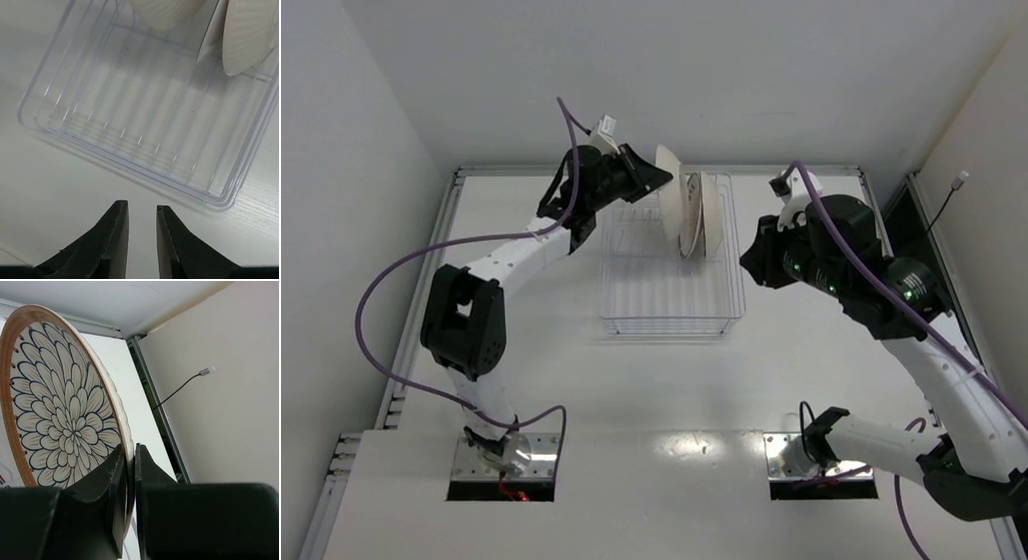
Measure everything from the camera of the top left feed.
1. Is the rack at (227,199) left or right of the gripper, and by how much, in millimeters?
right 122mm
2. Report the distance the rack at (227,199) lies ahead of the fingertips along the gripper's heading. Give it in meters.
0.187m
